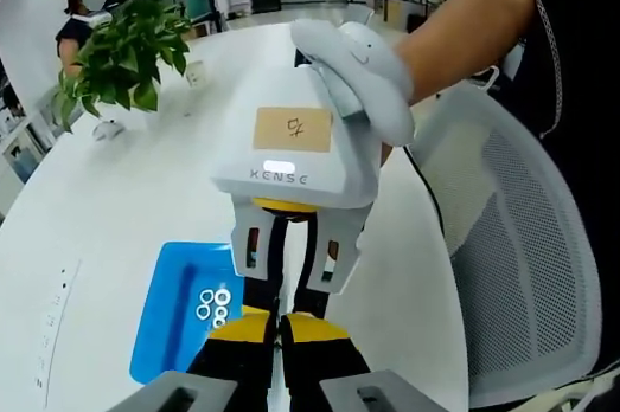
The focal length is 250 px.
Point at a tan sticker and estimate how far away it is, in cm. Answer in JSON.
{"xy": [283, 128], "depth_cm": 7.9}
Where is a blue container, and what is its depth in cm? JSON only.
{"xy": [196, 288], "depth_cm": 28.6}
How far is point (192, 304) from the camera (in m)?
0.271
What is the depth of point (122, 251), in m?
0.337
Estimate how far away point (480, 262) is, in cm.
25.9
